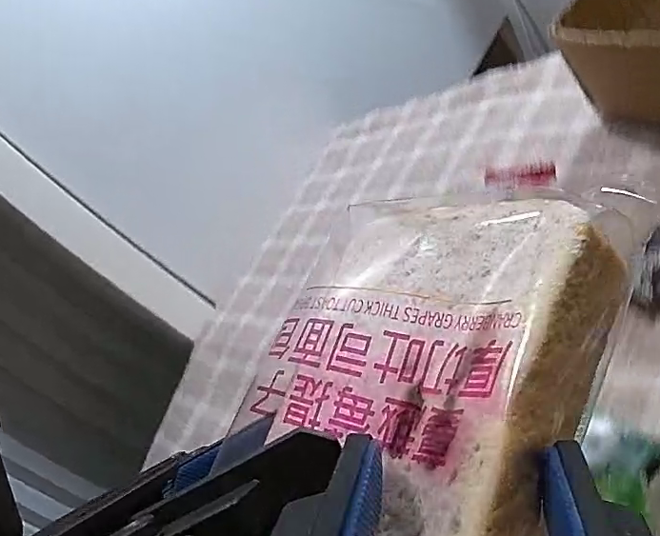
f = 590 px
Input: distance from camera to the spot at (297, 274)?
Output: Depth: 17.9 inches.
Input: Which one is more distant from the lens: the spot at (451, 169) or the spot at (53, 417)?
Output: The spot at (53, 417) is the farther one.
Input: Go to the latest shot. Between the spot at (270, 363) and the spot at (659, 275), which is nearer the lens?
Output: The closer one is the spot at (270, 363).
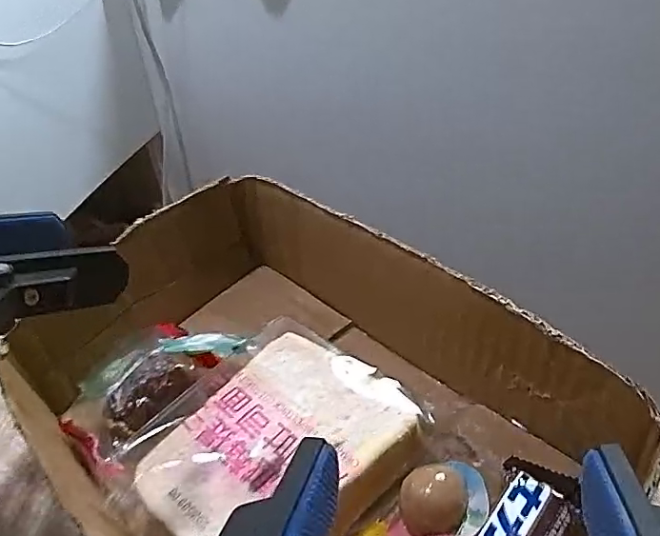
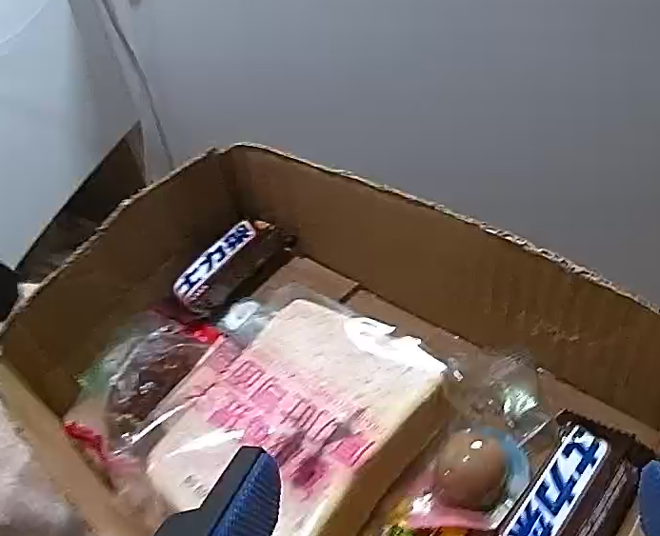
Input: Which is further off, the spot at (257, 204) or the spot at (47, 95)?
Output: Probably the spot at (47, 95).
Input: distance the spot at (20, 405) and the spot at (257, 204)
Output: 6.4 inches
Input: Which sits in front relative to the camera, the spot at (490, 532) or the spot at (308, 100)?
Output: The spot at (490, 532) is closer.
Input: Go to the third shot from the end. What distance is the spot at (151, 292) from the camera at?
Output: The spot at (151, 292) sits about 20.1 inches away.
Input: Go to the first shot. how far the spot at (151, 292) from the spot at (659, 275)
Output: It's about 16.5 inches.
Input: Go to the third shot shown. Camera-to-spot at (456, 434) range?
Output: Roughly 8.0 inches from the viewpoint.
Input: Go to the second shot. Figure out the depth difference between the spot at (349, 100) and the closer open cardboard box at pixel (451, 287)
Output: It's 16.9 inches deeper.
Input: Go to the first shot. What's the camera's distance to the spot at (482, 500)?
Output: 4.0 inches from the camera.
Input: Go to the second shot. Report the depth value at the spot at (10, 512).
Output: Roughly 10.1 inches.
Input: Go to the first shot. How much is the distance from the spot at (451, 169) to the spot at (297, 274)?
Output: ~5.7 inches
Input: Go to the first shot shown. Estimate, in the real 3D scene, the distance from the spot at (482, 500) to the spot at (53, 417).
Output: Looks like 22.7 inches.
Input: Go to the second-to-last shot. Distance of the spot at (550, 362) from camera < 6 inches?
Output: No.
